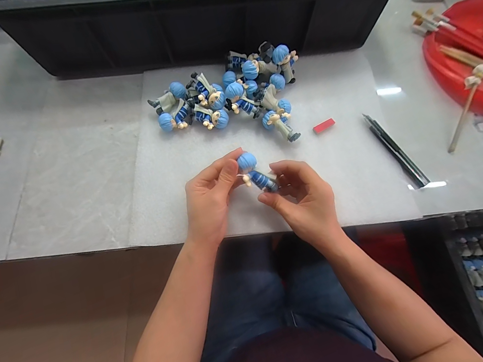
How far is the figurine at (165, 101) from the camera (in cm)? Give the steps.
Edge pixels: (156, 111), (186, 89)
True size ≈ 6.2 cm
Apparent size = √((186 - 156)² + (111 - 89)²) = 37 px
Focal length ≈ 220 px
Distance from the camera = focal length × true size / apparent size = 220 × 6.2 / 37 = 36.9 cm
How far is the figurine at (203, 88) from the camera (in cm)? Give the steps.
Edge pixels: (190, 75), (226, 102)
True size ≈ 7.0 cm
Apparent size = √((226 - 190)² + (102 - 75)²) = 45 px
Distance from the camera = focal length × true size / apparent size = 220 × 7.0 / 45 = 34.2 cm
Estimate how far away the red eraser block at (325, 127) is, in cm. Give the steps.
Edge pixels: (313, 131), (334, 120)
True size ≈ 3.8 cm
Apparent size = √((334 - 313)² + (131 - 120)²) = 24 px
Distance from the camera = focal length × true size / apparent size = 220 × 3.8 / 24 = 34.8 cm
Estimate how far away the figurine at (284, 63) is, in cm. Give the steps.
Edge pixels: (285, 45), (285, 83)
True size ≈ 6.3 cm
Apparent size = 83 - 45 = 38 px
Distance from the camera = focal length × true size / apparent size = 220 × 6.3 / 38 = 36.5 cm
